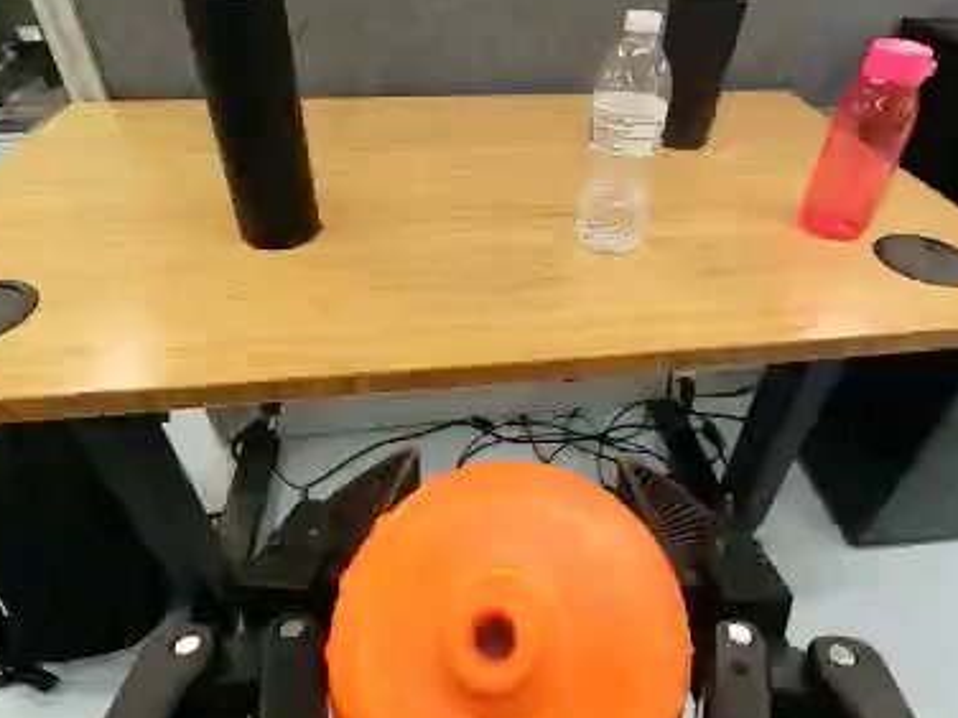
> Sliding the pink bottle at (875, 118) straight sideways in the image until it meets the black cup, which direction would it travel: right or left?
Left
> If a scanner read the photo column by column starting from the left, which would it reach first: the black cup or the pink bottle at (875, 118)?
The black cup
